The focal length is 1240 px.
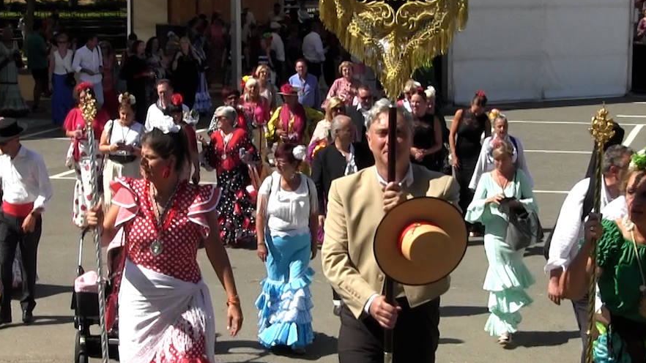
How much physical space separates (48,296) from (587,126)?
1327cm

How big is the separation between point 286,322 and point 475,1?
57.2 feet

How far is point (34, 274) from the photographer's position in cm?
993

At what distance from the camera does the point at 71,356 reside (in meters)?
9.01

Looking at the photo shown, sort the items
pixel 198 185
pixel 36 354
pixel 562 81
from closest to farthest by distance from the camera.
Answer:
pixel 198 185
pixel 36 354
pixel 562 81

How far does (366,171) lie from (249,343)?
404 cm

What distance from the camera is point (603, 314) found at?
17.7 ft

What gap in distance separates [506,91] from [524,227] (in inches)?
667

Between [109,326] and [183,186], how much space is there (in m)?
2.04

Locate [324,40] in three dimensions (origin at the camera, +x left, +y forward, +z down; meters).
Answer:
(-0.04, 28.76, -3.27)

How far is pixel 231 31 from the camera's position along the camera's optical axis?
2473 cm

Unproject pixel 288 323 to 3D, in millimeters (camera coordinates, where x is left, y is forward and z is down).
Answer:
(253, 9005, 1031)

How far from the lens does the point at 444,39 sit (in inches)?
261

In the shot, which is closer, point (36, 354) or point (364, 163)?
point (36, 354)

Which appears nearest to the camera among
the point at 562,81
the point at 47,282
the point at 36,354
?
the point at 36,354

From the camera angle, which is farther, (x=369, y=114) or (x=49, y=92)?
(x=49, y=92)

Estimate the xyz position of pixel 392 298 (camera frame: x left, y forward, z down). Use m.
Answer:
(-0.30, 5.35, 0.51)

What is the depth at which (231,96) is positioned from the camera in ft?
45.9

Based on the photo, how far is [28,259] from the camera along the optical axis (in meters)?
9.88

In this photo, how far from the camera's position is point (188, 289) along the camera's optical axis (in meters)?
6.08

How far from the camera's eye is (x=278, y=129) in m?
13.2

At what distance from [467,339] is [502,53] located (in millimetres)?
16969

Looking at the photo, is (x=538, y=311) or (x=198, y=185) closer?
(x=198, y=185)
